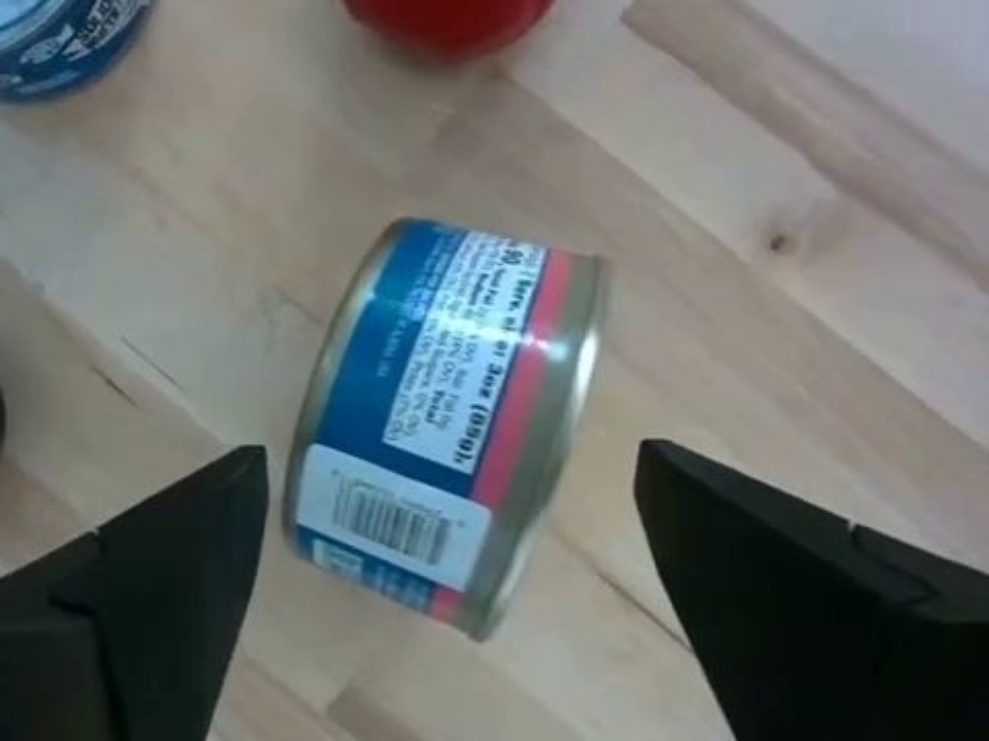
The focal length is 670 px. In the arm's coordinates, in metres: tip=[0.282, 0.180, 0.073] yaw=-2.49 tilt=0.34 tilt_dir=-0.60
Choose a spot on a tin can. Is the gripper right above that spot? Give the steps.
Tin can: pixel (439, 420)
Spot straight below the gripper: (470, 478)
Error right in the image ≈ -0.005 m
Error up in the image ≈ 0.010 m
Image right, in the arm's axes = (cos(yaw), sin(yaw)) = (cos(-2.49), sin(-2.49)) = (-0.795, -0.606)
Image up, in the arm's axes = (-sin(yaw), cos(yaw)) = (0.606, -0.795)
Move = error right · image right + error up · image up = -0.005 · (-0.795, -0.606) + 0.010 · (0.606, -0.795) = (0.010, -0.005) m
Goal = tip + move = (0.282, 0.180) + (0.010, -0.005) = (0.292, 0.175) m
Length of the move = √(0.010² + (-0.005)²) = 0.011 m
Lined up (within 0.02 m)? 0.011 < 0.02, so yes
